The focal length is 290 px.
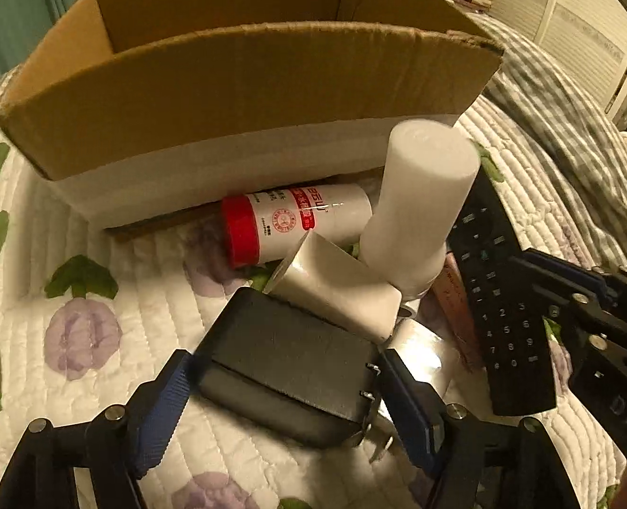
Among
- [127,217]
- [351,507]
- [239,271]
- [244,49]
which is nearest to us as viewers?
[244,49]

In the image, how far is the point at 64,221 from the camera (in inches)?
5.21

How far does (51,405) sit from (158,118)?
0.427ft

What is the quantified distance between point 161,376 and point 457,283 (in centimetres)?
15.5

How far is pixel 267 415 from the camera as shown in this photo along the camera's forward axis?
0.311 feet

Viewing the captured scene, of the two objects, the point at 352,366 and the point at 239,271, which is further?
the point at 239,271

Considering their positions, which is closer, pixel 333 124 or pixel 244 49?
pixel 244 49

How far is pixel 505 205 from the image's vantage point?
0.179 metres

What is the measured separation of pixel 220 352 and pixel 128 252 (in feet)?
0.304

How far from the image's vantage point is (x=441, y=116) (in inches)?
4.76

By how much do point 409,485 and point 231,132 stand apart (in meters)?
0.167

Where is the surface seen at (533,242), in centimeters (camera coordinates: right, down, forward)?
(16.1, -1.2, 16.8)

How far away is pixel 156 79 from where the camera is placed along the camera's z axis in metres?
0.064

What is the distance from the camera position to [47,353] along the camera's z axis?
0.298 ft

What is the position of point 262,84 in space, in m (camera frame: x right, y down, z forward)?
(-0.015, -0.055, 0.080)

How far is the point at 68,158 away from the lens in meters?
0.072

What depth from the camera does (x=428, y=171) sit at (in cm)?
8.0

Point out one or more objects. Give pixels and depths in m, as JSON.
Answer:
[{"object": "white charger block", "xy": [333, 285], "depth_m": 0.109}, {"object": "open cardboard box", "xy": [248, 86], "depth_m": 0.079}, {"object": "black power adapter", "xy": [286, 365], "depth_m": 0.093}, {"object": "white cylinder", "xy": [418, 209], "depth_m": 0.094}, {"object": "red-capped bottle", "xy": [290, 228], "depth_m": 0.131}]
